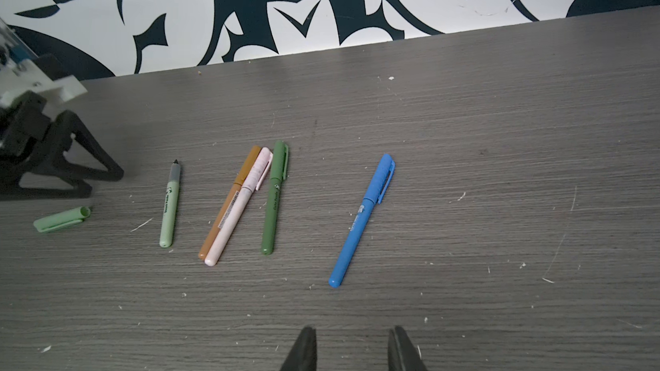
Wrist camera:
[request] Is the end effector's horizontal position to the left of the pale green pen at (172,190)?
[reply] nope
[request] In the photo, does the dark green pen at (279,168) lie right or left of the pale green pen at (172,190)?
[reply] right
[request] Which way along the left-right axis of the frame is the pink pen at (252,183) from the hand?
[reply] left
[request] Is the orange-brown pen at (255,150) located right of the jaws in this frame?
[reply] nope
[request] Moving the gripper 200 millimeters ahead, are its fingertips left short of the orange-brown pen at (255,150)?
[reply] yep
